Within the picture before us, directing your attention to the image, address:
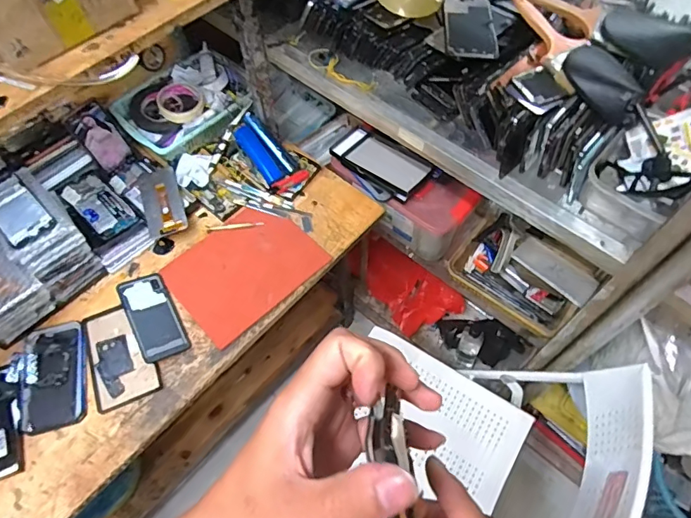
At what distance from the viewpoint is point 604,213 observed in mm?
640

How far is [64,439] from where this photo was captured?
0.737 metres

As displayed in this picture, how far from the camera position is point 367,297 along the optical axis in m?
1.444

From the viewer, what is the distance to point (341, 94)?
0.783 meters

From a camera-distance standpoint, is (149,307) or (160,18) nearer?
(160,18)

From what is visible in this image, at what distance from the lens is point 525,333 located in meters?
0.988

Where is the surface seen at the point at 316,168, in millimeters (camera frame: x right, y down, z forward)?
(-59, -185, 982)

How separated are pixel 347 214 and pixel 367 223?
4.4 centimetres

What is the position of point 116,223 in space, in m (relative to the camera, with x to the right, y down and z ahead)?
(-0.409, -0.063, 0.872)

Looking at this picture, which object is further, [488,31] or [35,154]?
[35,154]

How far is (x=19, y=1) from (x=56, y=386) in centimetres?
54.6

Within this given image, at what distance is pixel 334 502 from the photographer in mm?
204

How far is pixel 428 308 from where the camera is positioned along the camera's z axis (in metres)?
1.358

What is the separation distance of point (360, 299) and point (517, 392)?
57.0 cm

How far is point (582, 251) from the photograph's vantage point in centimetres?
65.6

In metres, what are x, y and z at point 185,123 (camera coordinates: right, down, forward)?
(-0.319, -0.271, 0.971)

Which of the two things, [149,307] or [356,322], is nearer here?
[149,307]

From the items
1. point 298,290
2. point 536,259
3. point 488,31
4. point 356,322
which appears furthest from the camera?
point 356,322

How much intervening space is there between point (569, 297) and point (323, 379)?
819mm

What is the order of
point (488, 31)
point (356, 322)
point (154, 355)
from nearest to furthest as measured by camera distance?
point (488, 31) < point (154, 355) < point (356, 322)

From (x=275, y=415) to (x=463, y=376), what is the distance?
35.86 inches

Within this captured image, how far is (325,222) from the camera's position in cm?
92.7

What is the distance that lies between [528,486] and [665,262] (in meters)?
0.921
